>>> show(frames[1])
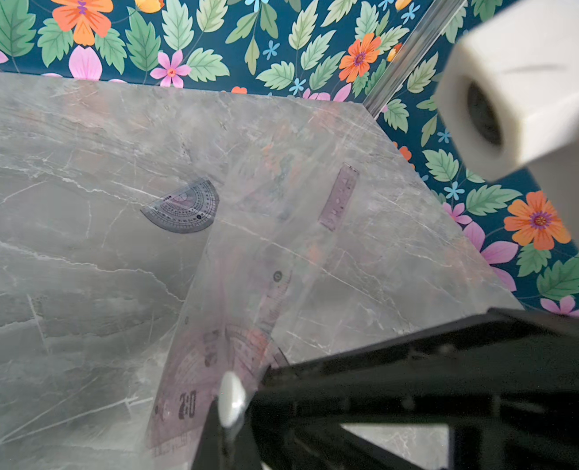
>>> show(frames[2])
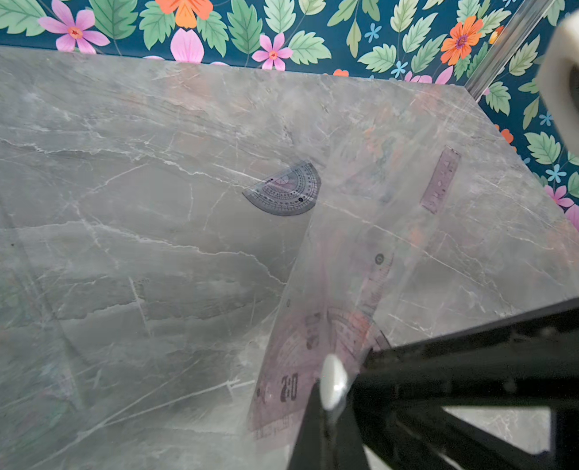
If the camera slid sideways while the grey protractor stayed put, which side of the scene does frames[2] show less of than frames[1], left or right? Right.
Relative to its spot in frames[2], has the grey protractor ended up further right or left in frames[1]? Left.
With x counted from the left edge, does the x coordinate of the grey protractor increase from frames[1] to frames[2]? Yes.
